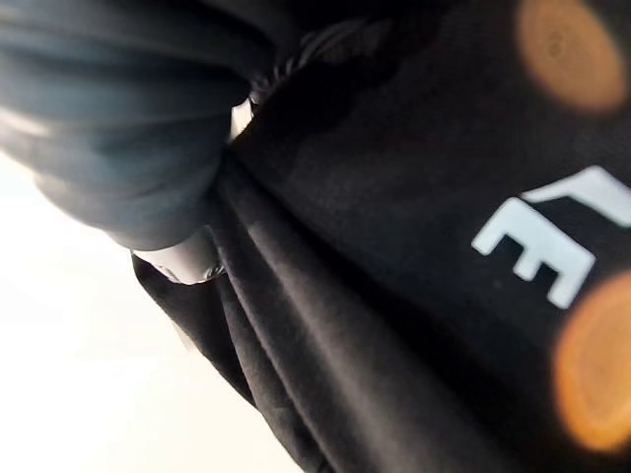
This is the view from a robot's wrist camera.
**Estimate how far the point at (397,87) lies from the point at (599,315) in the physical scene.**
6.7 cm

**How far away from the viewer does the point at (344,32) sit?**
7.4 cm

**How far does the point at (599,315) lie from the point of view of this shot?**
6.0 cm

